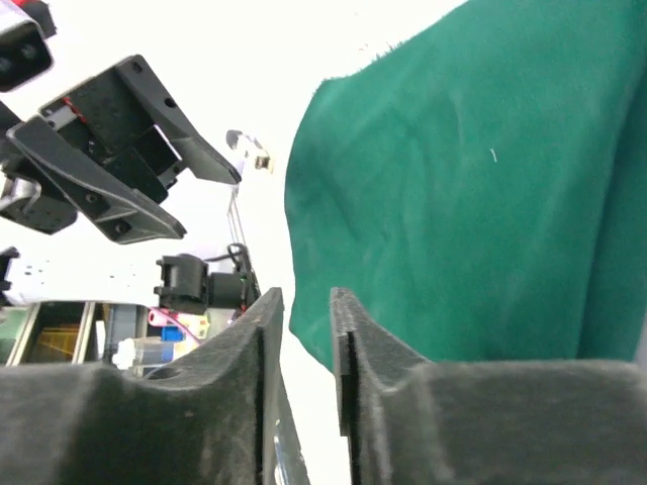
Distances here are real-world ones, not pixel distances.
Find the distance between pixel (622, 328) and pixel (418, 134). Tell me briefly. The distance of pixel (622, 328) from pixel (418, 134) is about 126 millimetres.
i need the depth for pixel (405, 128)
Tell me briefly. The depth of pixel (405, 128) is 212 millimetres.
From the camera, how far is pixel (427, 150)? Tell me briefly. Measured from the camera, pixel (427, 150) is 194 millimetres away.
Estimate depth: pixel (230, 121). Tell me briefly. The camera sees pixel (230, 121) at a depth of 798 millimetres.
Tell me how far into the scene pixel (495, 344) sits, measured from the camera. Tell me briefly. The range from the camera to pixel (495, 344) is 144 millimetres.
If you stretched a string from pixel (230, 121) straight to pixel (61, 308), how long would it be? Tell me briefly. From pixel (230, 121) to pixel (61, 308) it is 2533 millimetres.
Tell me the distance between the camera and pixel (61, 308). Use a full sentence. From where the picture was taken, pixel (61, 308) is about 2650 millimetres away.
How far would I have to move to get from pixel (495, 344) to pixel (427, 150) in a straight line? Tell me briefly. The estimated distance from pixel (427, 150) to pixel (495, 344) is 97 millimetres.
